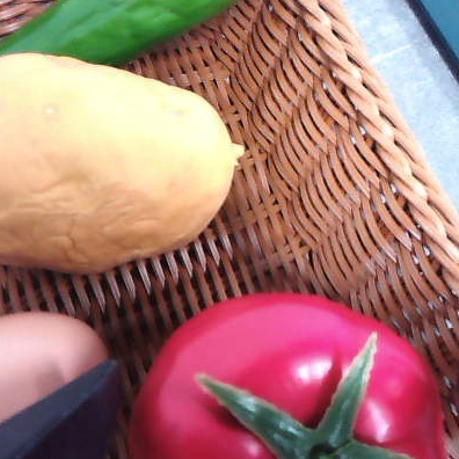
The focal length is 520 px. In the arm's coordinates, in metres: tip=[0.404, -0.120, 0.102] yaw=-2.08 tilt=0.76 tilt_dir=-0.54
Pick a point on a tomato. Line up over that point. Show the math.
Tomato: pixel (289, 412)
Where the gripper would land: (295, 371)
Gap right in the picture ~ -0.002 m
Gap up in the picture ~ -0.009 m
Picture right, in the arm's axes = (cos(yaw), sin(yaw)) = (cos(-2.08), sin(-2.08)) = (-0.487, -0.873)
Picture up, in the arm's axes = (-sin(yaw), cos(yaw)) = (0.873, -0.487)
Move = gap right * picture right + gap up * picture up = -0.002 * (-0.487, -0.873) + (-0.009) * (0.873, -0.487) = (-0.007, 0.006) m
New position = tip + move = (0.404, -0.120) + (-0.007, 0.006) = (0.397, -0.114) m
Distance to move = sqrt((-0.007)**2 + 0.006**2) = 0.009 m
Already lined up (within 0.02 m)? 0.009 < 0.02, so yes
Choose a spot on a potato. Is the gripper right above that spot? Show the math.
Potato: pixel (68, 164)
Where the gripper would land: (295, 371)
Gap right in the picture ~ -0.061 m
Gap up in the picture ~ 0.055 m
Picture right, in the arm's axes = (cos(yaw), sin(yaw)) = (cos(-2.08), sin(-2.08)) = (-0.487, -0.873)
Picture up, in the arm's axes = (-sin(yaw), cos(yaw)) = (0.873, -0.487)
Move = gap right * picture right + gap up * picture up = -0.061 * (-0.487, -0.873) + 0.055 * (0.873, -0.487) = (0.078, 0.026) m
New position = tip + move = (0.404, -0.120) + (0.078, 0.026) = (0.482, -0.094) m
Distance to move = sqrt(0.078**2 + 0.026**2) = 0.082 m
Lined up (within 0.02 m)? 0.082 >= 0.02, so no
